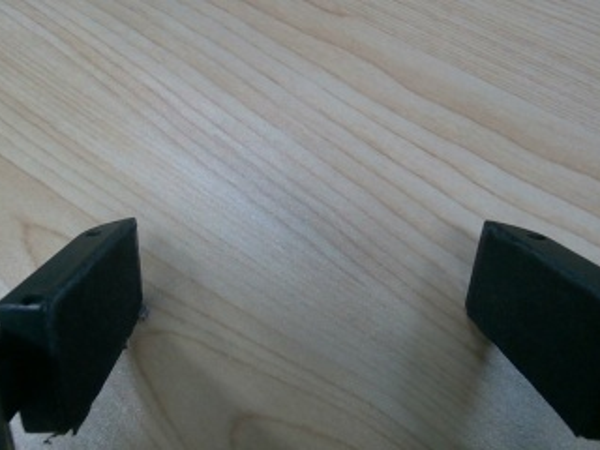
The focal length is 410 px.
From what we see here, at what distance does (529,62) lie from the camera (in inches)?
5.77

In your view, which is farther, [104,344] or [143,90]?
[143,90]

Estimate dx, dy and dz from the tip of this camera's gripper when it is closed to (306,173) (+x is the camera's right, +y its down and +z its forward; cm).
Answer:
(0.3, -2.1, 0.7)

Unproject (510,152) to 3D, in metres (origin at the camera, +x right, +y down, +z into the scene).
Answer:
(0.063, -0.022, 0.128)

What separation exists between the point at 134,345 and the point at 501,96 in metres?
0.134

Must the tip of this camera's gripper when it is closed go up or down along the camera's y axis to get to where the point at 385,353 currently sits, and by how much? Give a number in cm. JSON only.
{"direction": "down", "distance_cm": 2.4}

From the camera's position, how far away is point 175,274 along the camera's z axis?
103 mm

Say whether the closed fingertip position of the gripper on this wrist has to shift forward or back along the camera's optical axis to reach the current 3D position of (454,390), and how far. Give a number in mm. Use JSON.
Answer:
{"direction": "back", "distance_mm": 17}

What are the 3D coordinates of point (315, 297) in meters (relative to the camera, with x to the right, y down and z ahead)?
(0.004, 0.018, 0.103)

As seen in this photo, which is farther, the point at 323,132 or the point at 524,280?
the point at 323,132

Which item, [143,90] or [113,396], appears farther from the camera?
[143,90]

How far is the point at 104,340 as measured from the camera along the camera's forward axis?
0.071 m

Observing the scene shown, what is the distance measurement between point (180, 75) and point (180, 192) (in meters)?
0.046

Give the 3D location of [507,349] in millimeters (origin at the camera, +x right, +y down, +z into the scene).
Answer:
(39, 24, 81)

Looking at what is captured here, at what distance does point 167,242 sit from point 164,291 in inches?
0.53

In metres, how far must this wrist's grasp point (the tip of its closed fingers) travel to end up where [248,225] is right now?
0.014

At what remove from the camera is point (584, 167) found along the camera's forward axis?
0.127m

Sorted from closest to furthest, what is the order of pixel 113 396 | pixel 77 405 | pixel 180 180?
pixel 77 405 < pixel 113 396 < pixel 180 180

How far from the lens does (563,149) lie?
0.426ft

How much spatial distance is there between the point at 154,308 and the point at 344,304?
4.7 cm

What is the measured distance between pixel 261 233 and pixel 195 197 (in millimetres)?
22

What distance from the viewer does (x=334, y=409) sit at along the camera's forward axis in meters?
0.092

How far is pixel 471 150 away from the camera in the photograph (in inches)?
5.01

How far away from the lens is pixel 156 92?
130mm

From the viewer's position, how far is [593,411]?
0.212ft

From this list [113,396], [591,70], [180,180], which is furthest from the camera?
[591,70]

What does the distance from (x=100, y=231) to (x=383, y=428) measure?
0.074 meters
